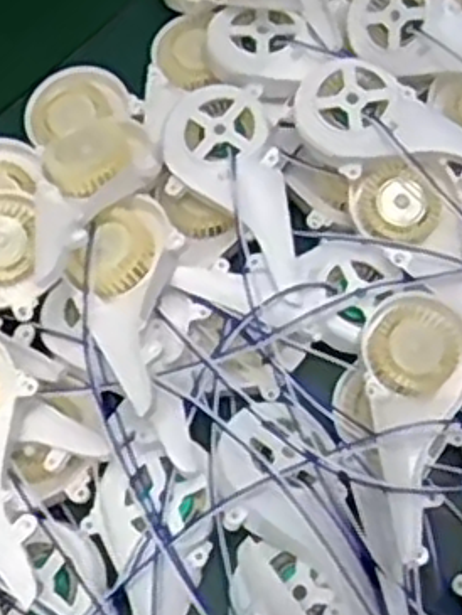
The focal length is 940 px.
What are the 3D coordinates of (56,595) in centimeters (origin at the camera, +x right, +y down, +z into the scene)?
(-5.7, 9.5, 33.4)

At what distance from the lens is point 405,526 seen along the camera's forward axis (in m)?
0.32

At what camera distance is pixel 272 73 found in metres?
0.38

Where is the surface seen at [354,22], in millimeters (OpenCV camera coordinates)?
(52, -121, 389)

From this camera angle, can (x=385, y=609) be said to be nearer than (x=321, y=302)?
Yes

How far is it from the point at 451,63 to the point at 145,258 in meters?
0.14

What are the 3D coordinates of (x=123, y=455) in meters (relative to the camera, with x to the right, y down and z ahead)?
(-0.037, 0.051, 0.343)

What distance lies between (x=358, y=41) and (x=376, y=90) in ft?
0.13

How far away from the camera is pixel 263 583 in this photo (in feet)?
1.06

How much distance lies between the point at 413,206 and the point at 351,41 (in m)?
0.08

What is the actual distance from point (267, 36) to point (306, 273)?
107 millimetres

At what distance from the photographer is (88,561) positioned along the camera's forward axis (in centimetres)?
33.7

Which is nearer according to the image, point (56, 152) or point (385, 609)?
point (385, 609)

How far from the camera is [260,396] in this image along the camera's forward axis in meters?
0.36

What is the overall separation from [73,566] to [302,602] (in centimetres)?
7.8

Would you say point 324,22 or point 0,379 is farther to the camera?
point 324,22

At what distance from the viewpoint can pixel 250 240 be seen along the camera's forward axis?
36.2cm

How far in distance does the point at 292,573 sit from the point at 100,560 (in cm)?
6.6

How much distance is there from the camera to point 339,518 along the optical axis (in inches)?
13.03

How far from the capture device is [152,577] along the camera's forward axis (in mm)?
337

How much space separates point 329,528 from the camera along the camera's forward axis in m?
0.33
